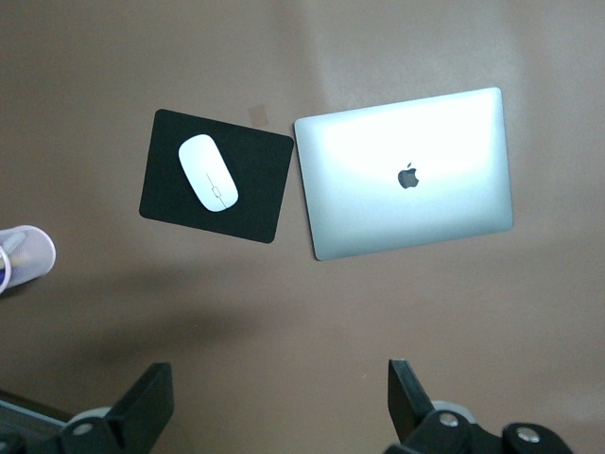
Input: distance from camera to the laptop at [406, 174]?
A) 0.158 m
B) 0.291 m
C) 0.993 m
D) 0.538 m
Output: D)
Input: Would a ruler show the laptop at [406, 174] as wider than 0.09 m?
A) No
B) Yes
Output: B)
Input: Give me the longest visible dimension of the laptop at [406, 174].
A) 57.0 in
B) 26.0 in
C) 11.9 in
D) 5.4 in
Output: C)
